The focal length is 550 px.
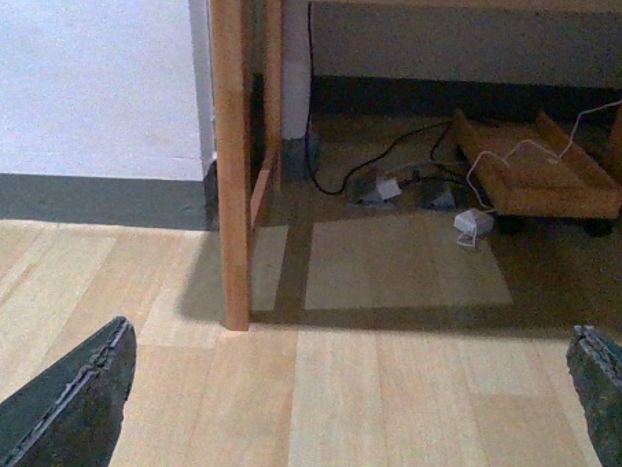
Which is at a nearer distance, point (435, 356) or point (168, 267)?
point (435, 356)

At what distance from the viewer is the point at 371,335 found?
0.841 metres

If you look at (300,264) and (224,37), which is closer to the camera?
(224,37)

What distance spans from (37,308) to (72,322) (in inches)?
2.83

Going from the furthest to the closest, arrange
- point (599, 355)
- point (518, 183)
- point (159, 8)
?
point (518, 183) > point (159, 8) > point (599, 355)

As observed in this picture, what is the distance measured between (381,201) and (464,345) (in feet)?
1.480

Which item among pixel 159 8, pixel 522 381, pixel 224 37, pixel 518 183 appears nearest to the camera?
pixel 224 37

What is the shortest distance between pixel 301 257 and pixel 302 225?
11.2 cm

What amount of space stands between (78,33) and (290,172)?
0.543 m

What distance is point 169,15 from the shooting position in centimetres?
92.2

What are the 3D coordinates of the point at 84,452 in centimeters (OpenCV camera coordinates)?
(-3.4, 3.3, 8.1)

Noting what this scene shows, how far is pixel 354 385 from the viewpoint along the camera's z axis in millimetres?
754

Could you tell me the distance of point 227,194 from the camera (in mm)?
727

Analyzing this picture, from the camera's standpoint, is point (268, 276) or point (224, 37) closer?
point (224, 37)

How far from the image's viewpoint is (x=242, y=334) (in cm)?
83.1

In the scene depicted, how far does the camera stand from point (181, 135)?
3.448ft

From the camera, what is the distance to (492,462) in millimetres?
656

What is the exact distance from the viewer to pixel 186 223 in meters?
1.120

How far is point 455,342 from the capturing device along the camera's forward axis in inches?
32.92

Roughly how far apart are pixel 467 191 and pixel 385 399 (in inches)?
26.26

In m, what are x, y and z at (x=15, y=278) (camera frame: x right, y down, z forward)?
(-0.510, 0.077, 0.934)

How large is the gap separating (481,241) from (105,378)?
1063 mm

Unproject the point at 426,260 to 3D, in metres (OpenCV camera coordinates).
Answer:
(0.213, 0.049, 1.020)
